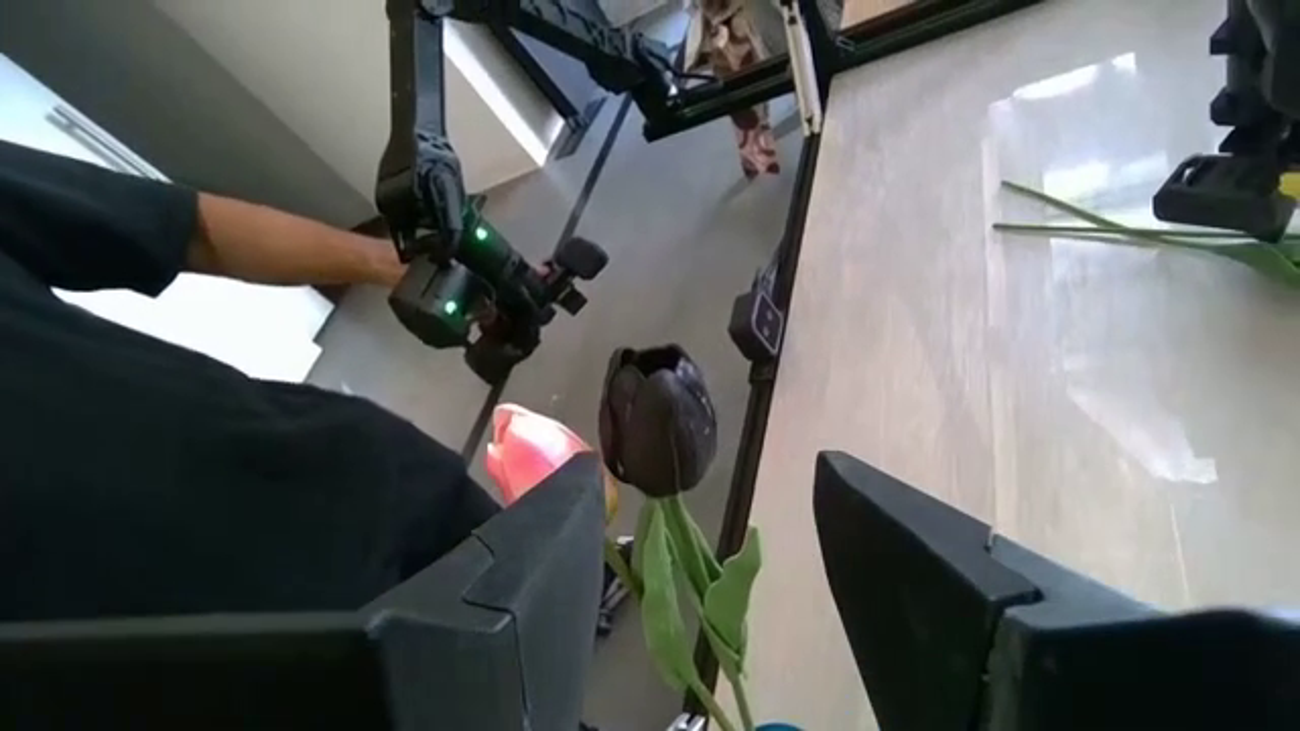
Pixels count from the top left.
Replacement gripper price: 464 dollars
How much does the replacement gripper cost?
464 dollars

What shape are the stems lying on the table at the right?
Long and thin

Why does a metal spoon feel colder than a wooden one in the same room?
Metal conducts heat away from your hand faster than wood does.

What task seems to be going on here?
Arranging flowers

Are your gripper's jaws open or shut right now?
Open

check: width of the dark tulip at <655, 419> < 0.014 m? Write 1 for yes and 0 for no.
0

